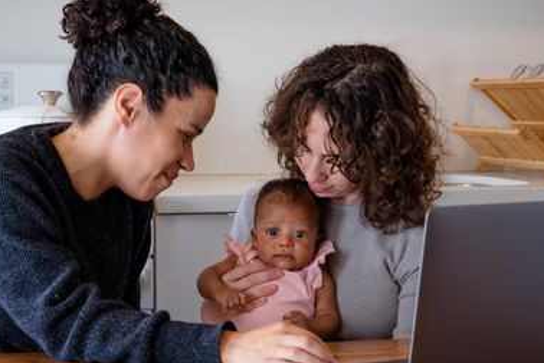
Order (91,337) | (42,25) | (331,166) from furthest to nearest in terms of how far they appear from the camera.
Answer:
(42,25) → (331,166) → (91,337)

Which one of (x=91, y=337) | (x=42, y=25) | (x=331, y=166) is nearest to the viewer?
(x=91, y=337)

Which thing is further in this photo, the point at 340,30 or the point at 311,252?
the point at 340,30

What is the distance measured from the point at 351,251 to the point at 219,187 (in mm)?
745

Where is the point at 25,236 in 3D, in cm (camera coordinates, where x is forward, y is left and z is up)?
(143, 32, -7)

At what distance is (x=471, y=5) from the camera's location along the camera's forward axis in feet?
10.6

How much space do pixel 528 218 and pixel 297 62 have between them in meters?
1.98

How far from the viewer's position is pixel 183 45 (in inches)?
61.2

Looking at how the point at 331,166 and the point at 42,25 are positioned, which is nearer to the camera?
the point at 331,166

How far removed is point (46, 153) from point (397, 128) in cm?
65

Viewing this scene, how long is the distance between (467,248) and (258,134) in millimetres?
2021

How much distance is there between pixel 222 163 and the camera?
3.12m

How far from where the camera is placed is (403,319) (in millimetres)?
1924

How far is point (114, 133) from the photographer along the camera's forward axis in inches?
62.5

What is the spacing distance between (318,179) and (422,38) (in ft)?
4.55

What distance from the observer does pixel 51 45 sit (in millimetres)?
2996

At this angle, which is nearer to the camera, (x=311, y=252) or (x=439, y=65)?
(x=311, y=252)

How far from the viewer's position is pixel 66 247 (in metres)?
1.53

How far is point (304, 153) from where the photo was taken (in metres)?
1.95

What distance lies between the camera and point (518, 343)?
4.07ft

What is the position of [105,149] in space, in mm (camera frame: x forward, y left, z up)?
(1611, 246, 48)

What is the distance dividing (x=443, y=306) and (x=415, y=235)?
0.85 m

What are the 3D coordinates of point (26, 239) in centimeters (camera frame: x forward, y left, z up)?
(142, 32, -8)
